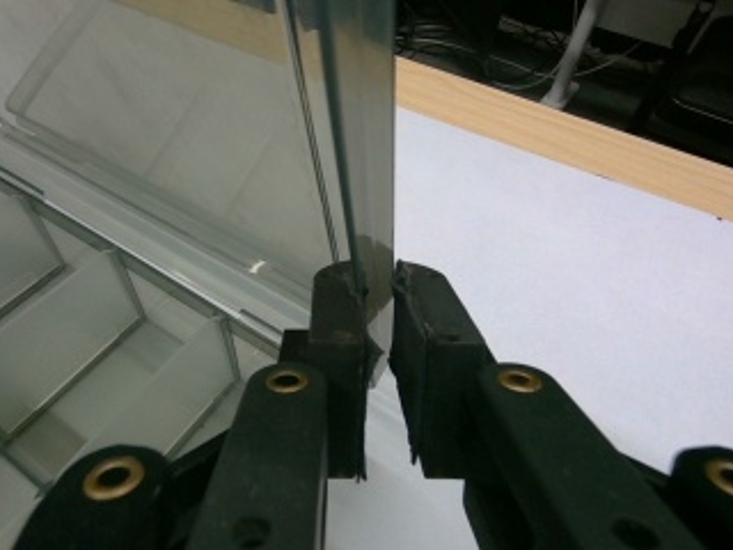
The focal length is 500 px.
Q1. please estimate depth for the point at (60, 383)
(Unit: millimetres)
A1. 168 mm.

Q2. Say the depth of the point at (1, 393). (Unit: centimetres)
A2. 14.6 cm.

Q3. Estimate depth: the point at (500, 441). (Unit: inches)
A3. 2.5 in.

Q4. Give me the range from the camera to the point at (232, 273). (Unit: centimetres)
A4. 15.8 cm.

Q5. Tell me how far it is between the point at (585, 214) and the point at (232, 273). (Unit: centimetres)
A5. 18.3 cm.

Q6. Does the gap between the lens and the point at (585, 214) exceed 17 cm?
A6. Yes.

